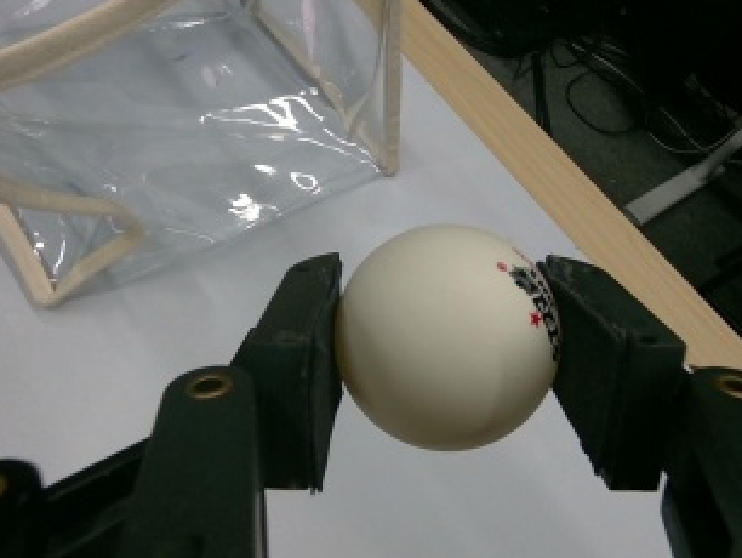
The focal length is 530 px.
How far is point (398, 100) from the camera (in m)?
0.350
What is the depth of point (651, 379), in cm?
7.1
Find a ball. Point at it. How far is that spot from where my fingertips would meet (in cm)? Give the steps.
Where the fingertips would meet: at (441, 297), depth: about 11.2 cm
Ball: at (444, 336), depth: about 7.6 cm
Forward = object depth - fingertip depth = 7.6 - 11.2 = -3.6 cm
Right of the fingertips: about -0.2 cm
Down from the fingertips: about 0.4 cm
Straight-line distance = sqrt(forward^2 + right^2 + down^2) = sqrt((-3.6)^2 + (-0.2)^2 + 0.4^2) = 3.6 cm
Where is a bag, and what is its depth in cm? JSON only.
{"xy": [163, 110], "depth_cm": 37.4}
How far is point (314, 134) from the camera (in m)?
0.402
